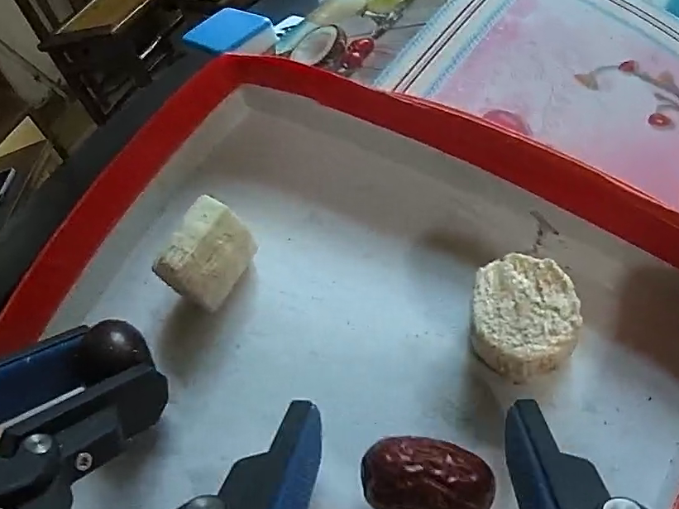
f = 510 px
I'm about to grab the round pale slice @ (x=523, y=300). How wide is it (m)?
Probably around 0.027 m.
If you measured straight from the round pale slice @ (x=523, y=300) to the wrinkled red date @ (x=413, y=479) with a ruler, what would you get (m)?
About 0.051 m.
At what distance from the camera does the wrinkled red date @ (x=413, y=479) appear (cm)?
It's roughly 10.8 cm from the lens.
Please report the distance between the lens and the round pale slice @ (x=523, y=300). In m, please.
Depth: 0.124 m.
